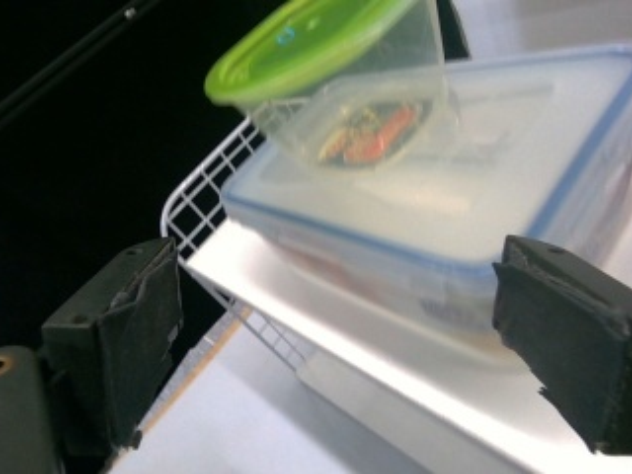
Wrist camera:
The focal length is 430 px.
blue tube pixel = Blue tube not visible
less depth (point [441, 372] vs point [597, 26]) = point [441, 372]
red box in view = No
